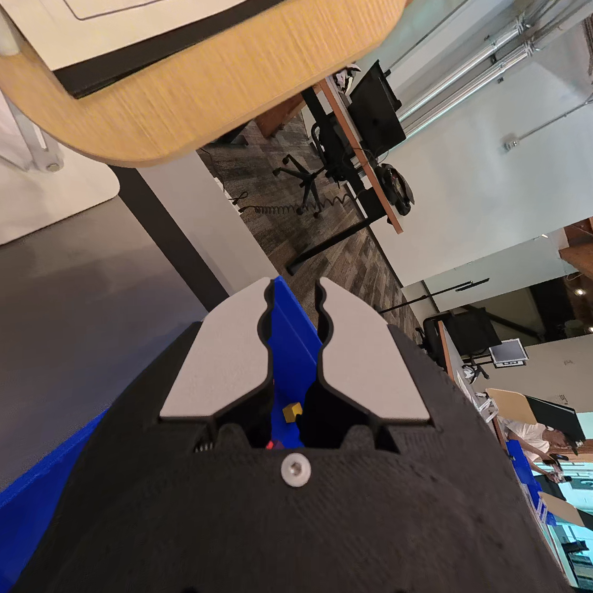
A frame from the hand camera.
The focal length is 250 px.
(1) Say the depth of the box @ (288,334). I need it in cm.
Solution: 33.7 centimeters
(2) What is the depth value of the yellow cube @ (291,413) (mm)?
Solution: 352 millimeters
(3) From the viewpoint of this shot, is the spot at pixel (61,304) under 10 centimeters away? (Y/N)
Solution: N
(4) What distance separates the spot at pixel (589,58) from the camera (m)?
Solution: 2.714 meters
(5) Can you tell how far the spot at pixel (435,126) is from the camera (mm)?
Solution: 3395 millimeters
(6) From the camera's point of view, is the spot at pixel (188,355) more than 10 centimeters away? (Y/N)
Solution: N
